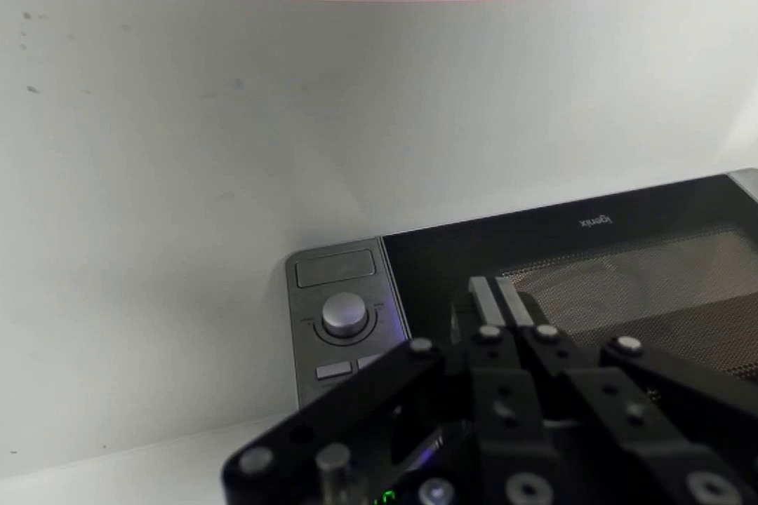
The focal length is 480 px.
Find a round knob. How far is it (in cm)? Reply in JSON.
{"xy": [344, 318], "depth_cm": 32.2}
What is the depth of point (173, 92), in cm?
28.0
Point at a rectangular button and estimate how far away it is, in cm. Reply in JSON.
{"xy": [329, 370], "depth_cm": 30.8}
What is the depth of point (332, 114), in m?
0.31
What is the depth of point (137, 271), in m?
0.37
